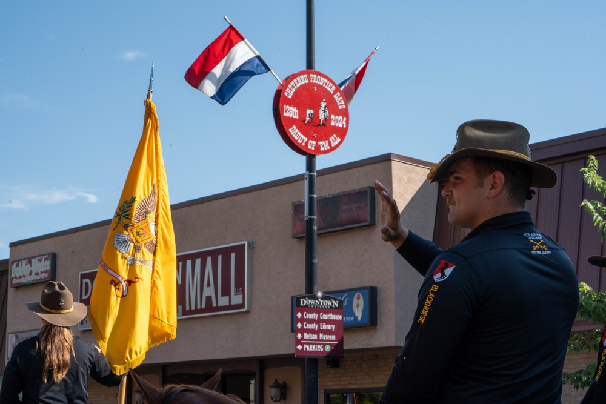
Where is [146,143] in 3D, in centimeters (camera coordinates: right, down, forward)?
(-175, -66, 916)

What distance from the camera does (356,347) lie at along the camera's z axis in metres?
16.8

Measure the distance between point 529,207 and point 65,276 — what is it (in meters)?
13.6

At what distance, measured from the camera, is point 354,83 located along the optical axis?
1286 cm

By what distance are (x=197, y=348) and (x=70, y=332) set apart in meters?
14.3

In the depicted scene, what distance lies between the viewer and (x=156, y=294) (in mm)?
8336

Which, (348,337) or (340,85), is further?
(348,337)

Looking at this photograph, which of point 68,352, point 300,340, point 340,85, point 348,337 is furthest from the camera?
point 348,337

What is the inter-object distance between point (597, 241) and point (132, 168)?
28.4ft

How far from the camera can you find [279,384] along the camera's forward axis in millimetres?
18953

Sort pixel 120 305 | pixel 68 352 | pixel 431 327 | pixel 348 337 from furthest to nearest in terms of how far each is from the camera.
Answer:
pixel 348 337
pixel 120 305
pixel 68 352
pixel 431 327

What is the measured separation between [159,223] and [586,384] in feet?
19.2

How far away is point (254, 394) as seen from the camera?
801 inches

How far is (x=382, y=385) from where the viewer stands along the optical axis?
17.5 m

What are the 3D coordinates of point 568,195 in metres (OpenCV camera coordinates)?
(4.79, -0.11, 14.79)

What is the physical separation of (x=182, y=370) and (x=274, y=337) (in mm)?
4474

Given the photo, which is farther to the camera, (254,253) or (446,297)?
(254,253)

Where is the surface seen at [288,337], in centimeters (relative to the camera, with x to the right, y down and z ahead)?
(-33, 298, 1800)

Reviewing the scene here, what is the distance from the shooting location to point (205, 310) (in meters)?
19.6

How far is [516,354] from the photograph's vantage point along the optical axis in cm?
250

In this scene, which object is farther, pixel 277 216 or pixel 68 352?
pixel 277 216

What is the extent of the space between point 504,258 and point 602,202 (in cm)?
1197

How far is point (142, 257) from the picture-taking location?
8.45 metres
